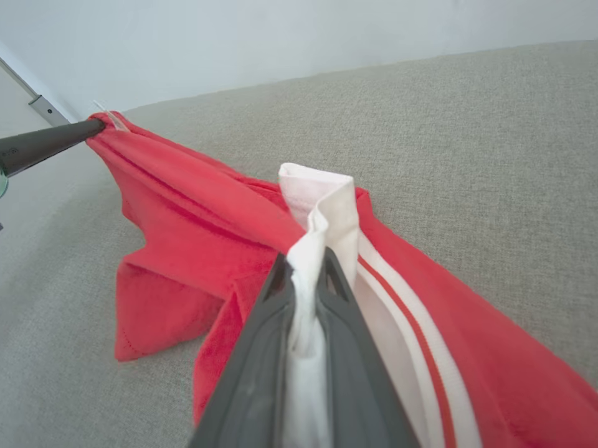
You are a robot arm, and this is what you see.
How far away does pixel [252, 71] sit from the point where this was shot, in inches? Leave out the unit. 22.2
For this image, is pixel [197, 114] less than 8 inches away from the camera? No.
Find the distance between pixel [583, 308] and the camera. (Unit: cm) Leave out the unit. 11.7
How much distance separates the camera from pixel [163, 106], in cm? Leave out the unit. 47.0
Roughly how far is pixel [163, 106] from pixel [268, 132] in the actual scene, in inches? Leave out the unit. 10.8
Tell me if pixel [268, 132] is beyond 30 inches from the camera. No.
